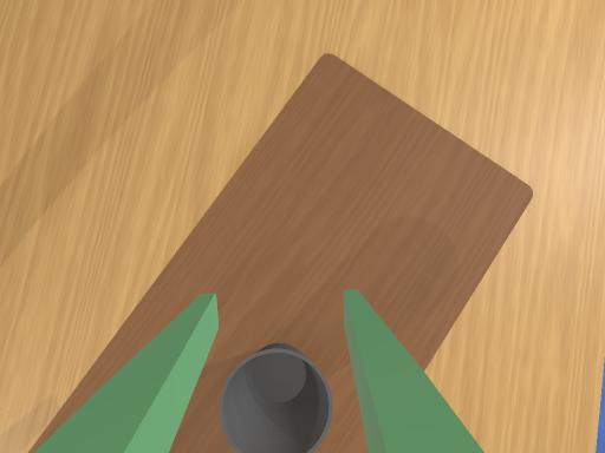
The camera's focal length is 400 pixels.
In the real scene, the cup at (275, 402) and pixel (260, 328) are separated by 76 millimeters, point to point.
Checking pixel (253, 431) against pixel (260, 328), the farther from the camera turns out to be pixel (260, 328).
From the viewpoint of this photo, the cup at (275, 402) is 413 millimeters away.
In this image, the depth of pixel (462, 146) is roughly 459 millimeters.
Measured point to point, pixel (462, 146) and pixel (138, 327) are 409 millimeters apart.
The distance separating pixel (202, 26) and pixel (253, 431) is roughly 434 millimeters.
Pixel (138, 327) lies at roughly 422 millimeters from the camera.
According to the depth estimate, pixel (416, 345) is 430 millimeters from the camera.
